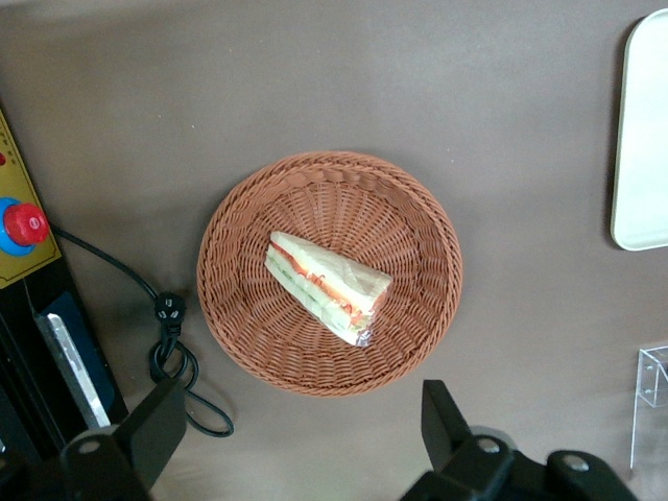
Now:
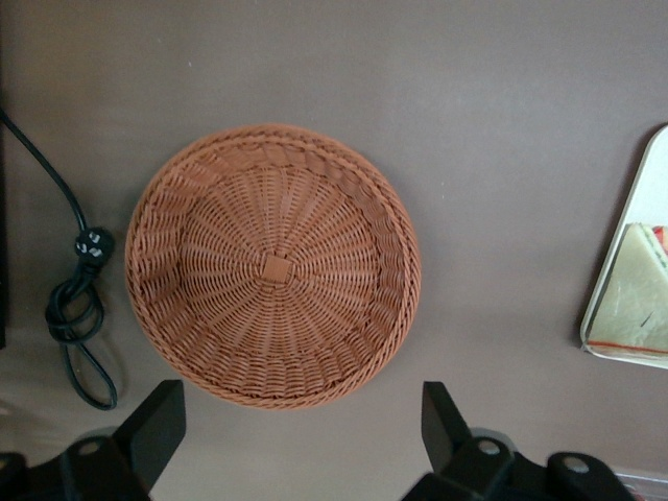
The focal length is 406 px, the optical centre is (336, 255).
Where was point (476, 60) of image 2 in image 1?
[443, 28]
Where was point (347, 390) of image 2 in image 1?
[425, 355]
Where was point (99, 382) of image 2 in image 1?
[213, 416]
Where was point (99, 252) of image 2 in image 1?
[177, 313]
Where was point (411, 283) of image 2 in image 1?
[451, 248]
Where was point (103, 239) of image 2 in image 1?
[176, 301]
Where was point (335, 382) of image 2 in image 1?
[412, 351]
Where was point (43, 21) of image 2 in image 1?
[58, 137]
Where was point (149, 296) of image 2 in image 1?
[233, 335]
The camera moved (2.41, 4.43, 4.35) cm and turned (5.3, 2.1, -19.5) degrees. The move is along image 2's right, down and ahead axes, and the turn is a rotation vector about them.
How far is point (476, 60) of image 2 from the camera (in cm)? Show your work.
In image 1: (443, 28)
Lens distortion: small
With the camera's turn undone = (443, 28) rotated by (-5.3, -2.1, 19.5) degrees = (483, 119)
Disparity in y = 119 - 60 = 59 px
Pixels from centre = 119 - 255 = -136 px
Depth = (focal length · move down - pixels from centre · move ahead) / disparity = (406 · 4.43 - (-136) · 4.35) / 59 = (1798.58 - (-591.6)) / 59 = 2390.18 / 59 = 40.5 cm
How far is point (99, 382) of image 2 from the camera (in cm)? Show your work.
In image 1: (213, 416)
Lens distortion: small
With the camera's turn undone = (213, 416) rotated by (-5.3, -2.1, 19.5) degrees = (136, 407)
Disparity in x = 136 - 99 = 37 px
Pixels from centre = 136 - 336 = -200 px
Depth = (focal length · move right - pixels from centre · move ahead) / disparity = (406 · 2.41 - (-200) · 4.35) / 37 = (978.46 - (-870)) / 37 = 1848.46 / 37 = 50.0 cm
